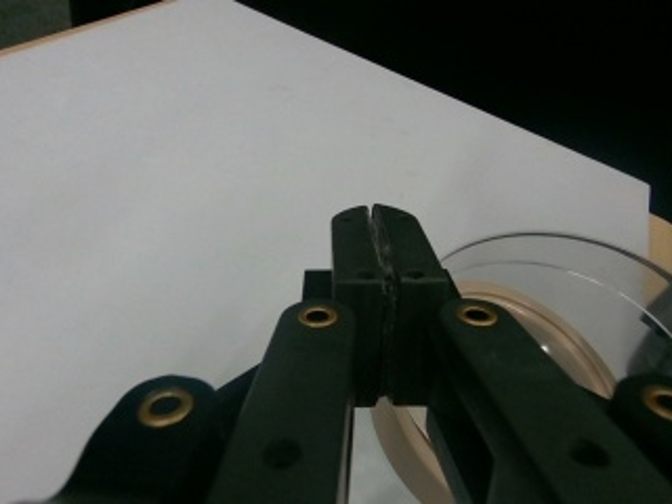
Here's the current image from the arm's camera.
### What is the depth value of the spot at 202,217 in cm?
I'd say 27.9 cm.

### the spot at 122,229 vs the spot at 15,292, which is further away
Farther: the spot at 122,229

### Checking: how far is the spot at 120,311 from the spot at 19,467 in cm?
7.5 cm or so.

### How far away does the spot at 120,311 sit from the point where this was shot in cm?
Estimated at 22.4 cm.

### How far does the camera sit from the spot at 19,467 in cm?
It's about 17.1 cm away.

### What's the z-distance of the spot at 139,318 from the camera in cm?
Maybe 22.4 cm.

